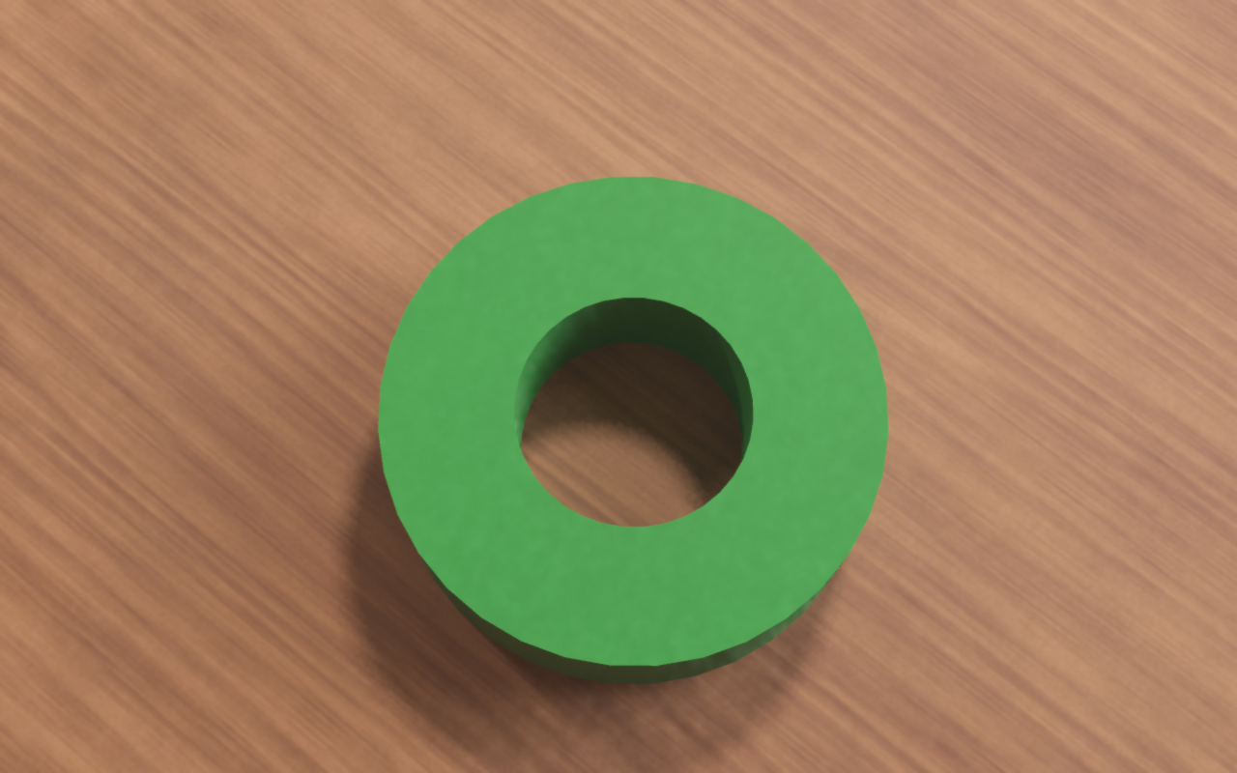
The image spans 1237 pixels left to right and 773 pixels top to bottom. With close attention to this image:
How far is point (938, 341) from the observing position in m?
0.24

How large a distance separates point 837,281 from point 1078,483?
0.155ft

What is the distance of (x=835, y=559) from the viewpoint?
0.21 metres

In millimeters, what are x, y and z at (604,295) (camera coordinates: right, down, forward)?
(-2, -12, 220)

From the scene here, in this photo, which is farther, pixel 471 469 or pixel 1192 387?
pixel 1192 387

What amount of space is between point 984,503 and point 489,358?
0.243 ft

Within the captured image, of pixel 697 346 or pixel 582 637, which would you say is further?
pixel 697 346

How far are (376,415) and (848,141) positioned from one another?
0.08 m

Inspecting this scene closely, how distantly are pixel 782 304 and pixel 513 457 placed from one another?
4.2cm

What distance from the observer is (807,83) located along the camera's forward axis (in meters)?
0.25

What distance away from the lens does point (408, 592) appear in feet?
0.75

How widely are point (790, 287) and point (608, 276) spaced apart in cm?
2.5

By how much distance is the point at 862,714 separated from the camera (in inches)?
8.77

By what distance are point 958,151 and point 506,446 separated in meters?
0.09

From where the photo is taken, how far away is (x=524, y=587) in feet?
0.68

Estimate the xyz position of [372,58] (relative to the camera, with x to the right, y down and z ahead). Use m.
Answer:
(-0.038, -0.051, 0.252)

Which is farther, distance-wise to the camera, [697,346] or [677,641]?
[697,346]

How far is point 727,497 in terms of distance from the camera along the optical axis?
0.696ft

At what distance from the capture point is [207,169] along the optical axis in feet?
0.81

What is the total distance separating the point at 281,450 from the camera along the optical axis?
23.3 cm

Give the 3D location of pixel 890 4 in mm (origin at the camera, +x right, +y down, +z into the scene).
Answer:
(43, -61, 256)
